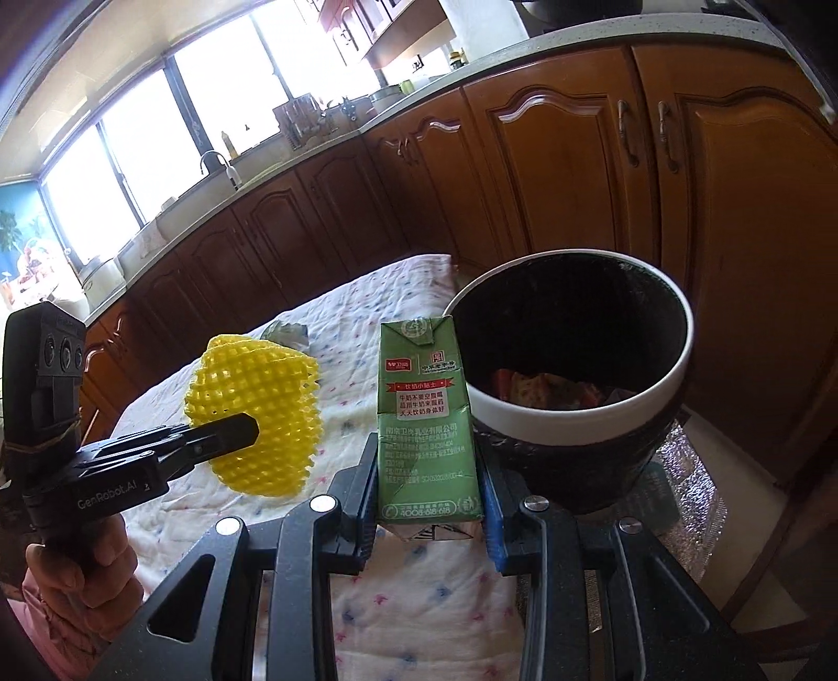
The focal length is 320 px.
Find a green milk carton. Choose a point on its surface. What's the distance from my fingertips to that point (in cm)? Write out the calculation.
Where the fingertips would meet: at (426, 448), depth ≈ 12.9 cm
Green milk carton: at (427, 419), depth ≈ 10.4 cm
Ahead = object depth - fingertip depth = 10.4 - 12.9 = -2.5 cm
Right of the fingertips ≈ 0.0 cm
Down from the fingertips ≈ -1.7 cm
Total distance = sqrt(ahead^2 + right^2 + down^2) = sqrt((-2.5)^2 + 0.0^2 + (-1.7)^2) = 3.0 cm
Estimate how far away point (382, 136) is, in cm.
108.5
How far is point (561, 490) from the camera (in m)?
0.197
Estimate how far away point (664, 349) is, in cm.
21.7
